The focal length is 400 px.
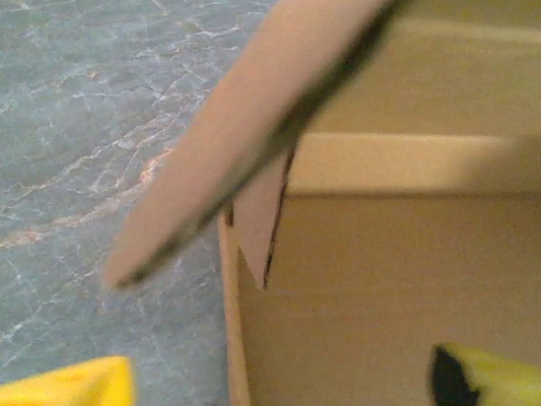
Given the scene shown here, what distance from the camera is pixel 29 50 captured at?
295 mm

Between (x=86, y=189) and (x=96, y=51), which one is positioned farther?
(x=96, y=51)

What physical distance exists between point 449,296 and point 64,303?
22.4 centimetres

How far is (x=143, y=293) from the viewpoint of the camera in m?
0.21

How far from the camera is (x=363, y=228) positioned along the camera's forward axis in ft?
0.84

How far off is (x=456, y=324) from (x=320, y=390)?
98 mm

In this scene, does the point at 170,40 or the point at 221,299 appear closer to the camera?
the point at 221,299

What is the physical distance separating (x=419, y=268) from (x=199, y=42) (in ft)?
0.78

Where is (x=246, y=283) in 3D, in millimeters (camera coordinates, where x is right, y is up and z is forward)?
(-13, -44, 216)

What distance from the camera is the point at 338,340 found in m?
0.22

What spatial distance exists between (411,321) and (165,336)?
0.472ft

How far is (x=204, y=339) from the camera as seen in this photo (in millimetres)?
202

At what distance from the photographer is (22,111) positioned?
0.27m

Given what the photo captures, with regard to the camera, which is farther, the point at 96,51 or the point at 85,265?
the point at 96,51

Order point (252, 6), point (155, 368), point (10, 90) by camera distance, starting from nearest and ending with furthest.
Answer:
point (155, 368) → point (10, 90) → point (252, 6)

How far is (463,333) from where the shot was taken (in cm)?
23.8

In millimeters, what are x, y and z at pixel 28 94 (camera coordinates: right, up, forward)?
(-163, 73, 273)

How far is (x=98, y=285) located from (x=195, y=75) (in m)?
0.17

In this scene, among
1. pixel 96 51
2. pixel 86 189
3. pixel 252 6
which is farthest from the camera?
pixel 252 6

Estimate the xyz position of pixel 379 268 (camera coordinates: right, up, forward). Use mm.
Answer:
(69, -41, 249)

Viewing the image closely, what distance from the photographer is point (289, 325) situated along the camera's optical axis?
220 millimetres

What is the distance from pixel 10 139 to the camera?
9.92 inches

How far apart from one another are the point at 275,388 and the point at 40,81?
254 mm
